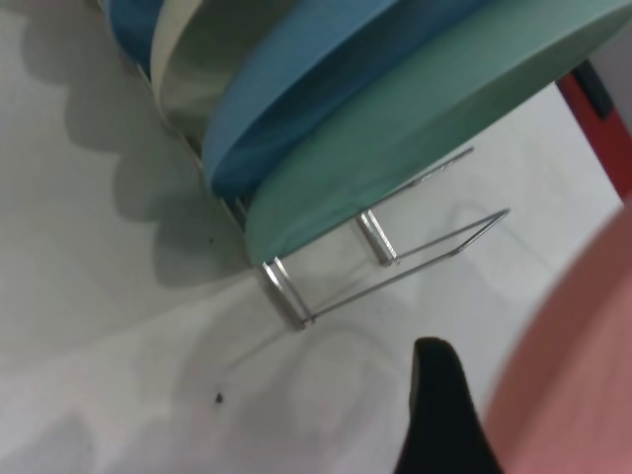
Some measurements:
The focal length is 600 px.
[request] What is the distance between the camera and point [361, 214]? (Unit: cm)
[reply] 37.6
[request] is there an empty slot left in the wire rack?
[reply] Yes, at least one.
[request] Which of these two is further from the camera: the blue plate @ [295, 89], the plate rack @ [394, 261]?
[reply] plate rack
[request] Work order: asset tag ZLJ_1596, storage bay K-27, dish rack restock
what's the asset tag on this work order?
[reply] ZLJ_1596
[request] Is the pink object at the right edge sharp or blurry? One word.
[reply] Blurry
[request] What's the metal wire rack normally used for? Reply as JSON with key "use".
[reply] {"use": "holding plates upright to dry or store"}
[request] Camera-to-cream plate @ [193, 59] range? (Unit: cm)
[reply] 22.7
